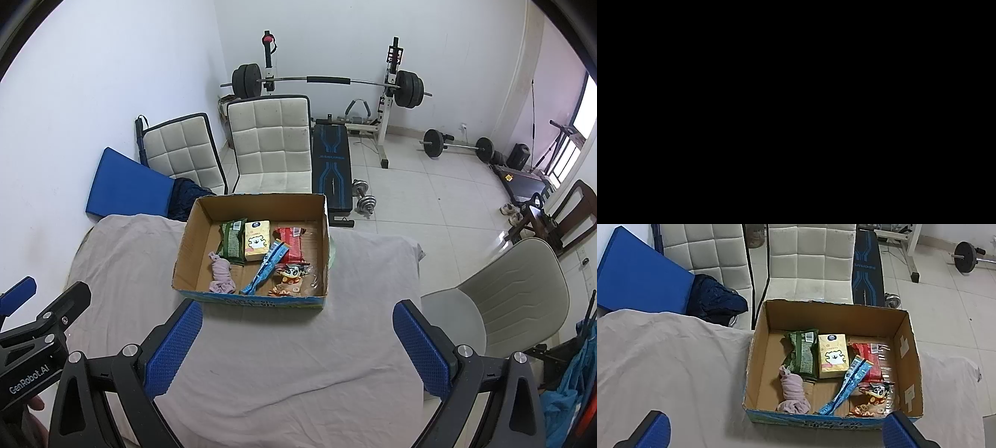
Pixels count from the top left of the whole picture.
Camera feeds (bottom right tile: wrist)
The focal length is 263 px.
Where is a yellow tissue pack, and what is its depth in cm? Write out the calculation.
Location: (832, 361)
Endpoints: (818, 356), (847, 355)
Size in pixels = √((847 - 818)² + (356 - 355)²) = 29 px
Physical size ≈ 6.2 cm
Distance from the camera = focal length × physical size / size in pixels = 263 × 6.2 / 29 = 56.2 cm
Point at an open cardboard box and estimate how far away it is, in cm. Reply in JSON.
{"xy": [909, 362], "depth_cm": 50.2}
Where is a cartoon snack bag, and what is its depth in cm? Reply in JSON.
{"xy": [873, 398], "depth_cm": 51.6}
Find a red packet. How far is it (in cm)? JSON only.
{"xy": [866, 355], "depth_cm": 55.7}
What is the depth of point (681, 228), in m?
1.142
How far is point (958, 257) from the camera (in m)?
1.866
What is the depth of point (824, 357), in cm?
54.4
